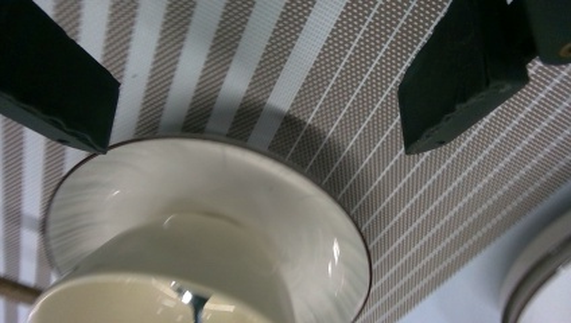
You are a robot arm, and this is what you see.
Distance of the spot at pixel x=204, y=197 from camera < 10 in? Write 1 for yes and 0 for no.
1

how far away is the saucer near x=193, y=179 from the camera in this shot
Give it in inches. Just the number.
6.3

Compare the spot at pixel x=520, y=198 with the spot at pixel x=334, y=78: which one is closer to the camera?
spot at pixel x=334, y=78

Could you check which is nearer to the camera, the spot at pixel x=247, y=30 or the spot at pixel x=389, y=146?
spot at pixel x=247, y=30

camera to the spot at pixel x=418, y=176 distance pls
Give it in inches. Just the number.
6.3

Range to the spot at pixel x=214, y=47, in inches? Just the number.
5.2

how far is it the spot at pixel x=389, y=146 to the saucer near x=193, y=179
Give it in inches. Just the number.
4.2

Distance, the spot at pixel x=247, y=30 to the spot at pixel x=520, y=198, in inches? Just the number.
6.8

